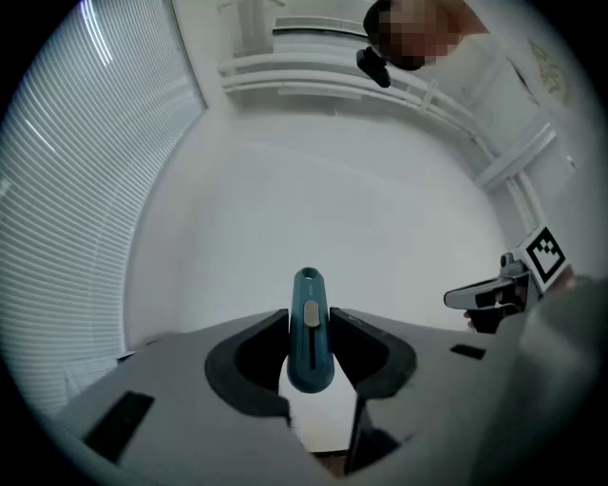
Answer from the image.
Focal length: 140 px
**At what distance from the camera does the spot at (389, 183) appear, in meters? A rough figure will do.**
0.83 meters

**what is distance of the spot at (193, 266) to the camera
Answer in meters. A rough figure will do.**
0.75 meters

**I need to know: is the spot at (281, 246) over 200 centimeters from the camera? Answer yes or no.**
No

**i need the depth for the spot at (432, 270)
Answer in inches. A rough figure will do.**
25 inches

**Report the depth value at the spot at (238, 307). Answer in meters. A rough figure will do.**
0.68 meters

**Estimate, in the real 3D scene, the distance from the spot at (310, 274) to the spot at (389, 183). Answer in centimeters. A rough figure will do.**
98 centimeters

